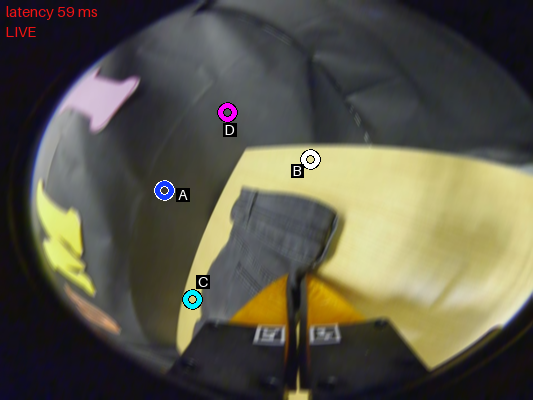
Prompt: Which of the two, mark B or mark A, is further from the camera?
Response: mark A

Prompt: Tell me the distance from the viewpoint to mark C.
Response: 412 millimeters

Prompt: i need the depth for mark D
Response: 441 millimeters

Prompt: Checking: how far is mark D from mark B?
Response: 342 millimeters

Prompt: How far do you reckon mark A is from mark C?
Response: 351 millimeters

